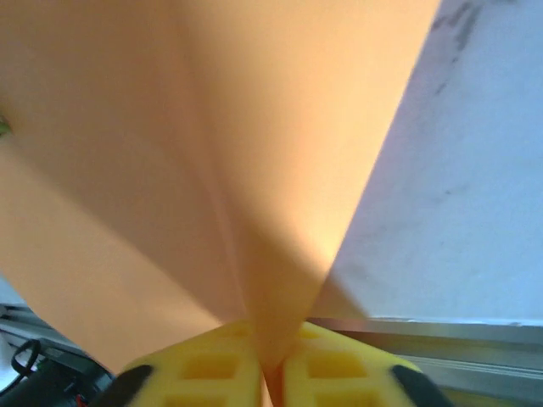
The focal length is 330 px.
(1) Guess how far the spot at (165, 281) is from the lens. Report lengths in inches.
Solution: 4.4 inches.
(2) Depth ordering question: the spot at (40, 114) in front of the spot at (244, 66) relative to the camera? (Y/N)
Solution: N.
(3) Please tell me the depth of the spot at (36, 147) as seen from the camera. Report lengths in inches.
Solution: 4.7 inches.
